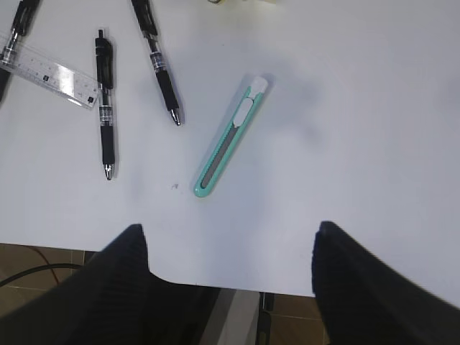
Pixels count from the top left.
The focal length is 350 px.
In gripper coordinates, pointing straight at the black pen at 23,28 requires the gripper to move up.
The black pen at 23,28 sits 35.6cm from the gripper's fingertips.
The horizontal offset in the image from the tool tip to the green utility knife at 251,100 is 2.6cm right.
